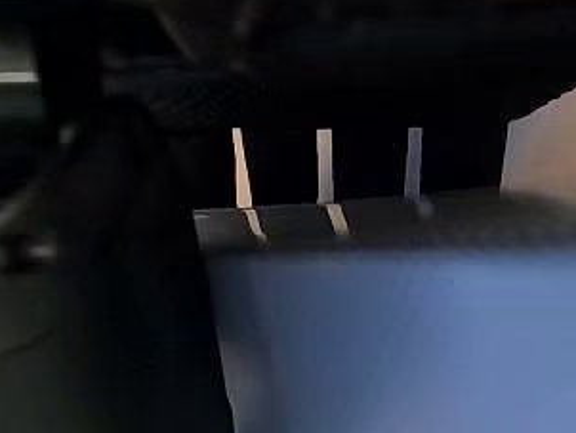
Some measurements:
Would you say pixel (203, 208) lies more than 26 centimetres from where the camera is?
[A] No
[B] Yes
-> A
How far is pixel (559, 327) from me, looking through this camera?
[A] 1 centimetre
[B] 3 centimetres
[C] 12 centimetres
[D] 6 centimetres
-> D
Can you see whether pixel (130, 292) or pixel (329, 222) is farther from the camera?
[A] pixel (130, 292)
[B] pixel (329, 222)
-> B
Estimate the real-world distance between pixel (203, 208) and pixel (130, 292).
[A] 1 centimetre
[B] 3 centimetres
[C] 2 centimetres
[D] 5 centimetres
-> D
Camera-to-pixel (470, 208) range?
[A] 8 centimetres
[B] 26 centimetres
[C] 12 centimetres
[D] 17 centimetres
-> A
